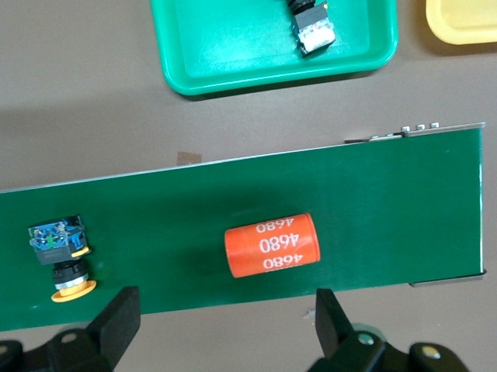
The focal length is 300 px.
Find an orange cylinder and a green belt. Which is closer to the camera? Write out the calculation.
Orange cylinder: pixel (272, 245), depth ≈ 24.5 cm
Green belt: pixel (388, 209), depth ≈ 29.5 cm
Depths: 24.5 < 29.5
Closer to the camera: orange cylinder
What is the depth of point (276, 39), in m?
0.337
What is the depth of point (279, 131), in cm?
35.4
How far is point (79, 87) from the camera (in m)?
0.348
